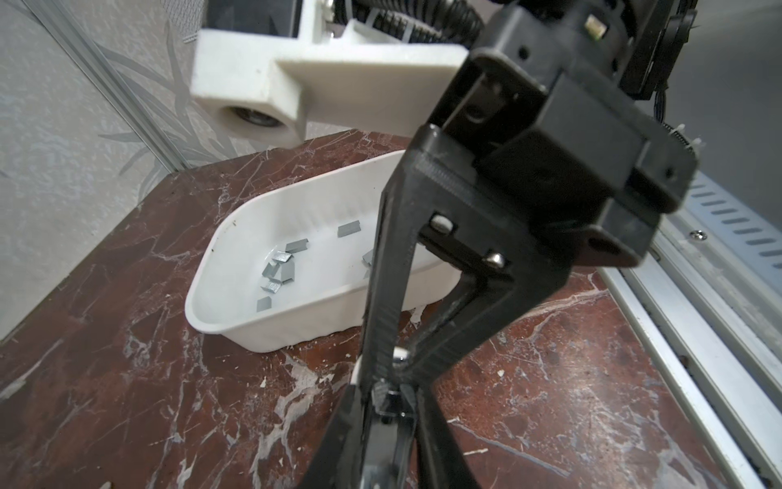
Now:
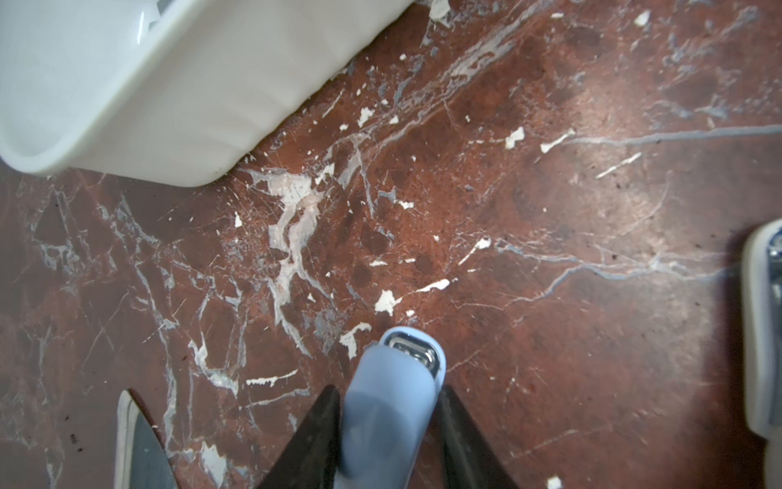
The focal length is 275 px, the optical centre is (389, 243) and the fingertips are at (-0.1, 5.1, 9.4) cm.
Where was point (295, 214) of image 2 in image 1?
[299, 395]
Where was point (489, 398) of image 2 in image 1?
out of view
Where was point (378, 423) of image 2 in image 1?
out of view
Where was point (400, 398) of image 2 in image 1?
out of view
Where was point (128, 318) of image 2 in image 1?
[151, 420]
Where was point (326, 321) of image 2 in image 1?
[282, 485]
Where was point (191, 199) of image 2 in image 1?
[243, 354]
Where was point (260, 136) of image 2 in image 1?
[302, 340]
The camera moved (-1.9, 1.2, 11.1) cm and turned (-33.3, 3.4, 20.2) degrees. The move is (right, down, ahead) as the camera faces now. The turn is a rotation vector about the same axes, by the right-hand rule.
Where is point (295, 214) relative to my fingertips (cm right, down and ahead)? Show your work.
Same point in image 1: (299, 395)
Lens distortion: small, but non-square pixels can throw off triangulation
Depth by eye ≈ 14.0 cm
Right of the camera = (x - centre x) * depth / focal length = (295 - 389) * 14.0 / 275 = -4.8 cm
Down from the camera = (y - centre y) * depth / focal length = (214 - 243) * 14.0 / 275 = -1.5 cm
Offset = (right, down, depth) - fingertips = (-4.8, -1.5, 14.0) - (-0.1, 5.1, 9.4) = (-4.7, -6.6, 4.6) cm
Between the fingers? no
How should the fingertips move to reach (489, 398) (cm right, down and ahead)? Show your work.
Same point in image 1: out of view, so can't triangulate
Depth by eye ≈ 10.4 cm
Right of the camera ≈ 3.8 cm
Down from the camera ≈ 5.5 cm
Offset = (right, down, depth) - fingertips = (3.8, 5.5, 10.4) - (-0.1, 5.1, 9.4) = (3.9, 0.4, 1.0) cm
Between the fingers? maybe
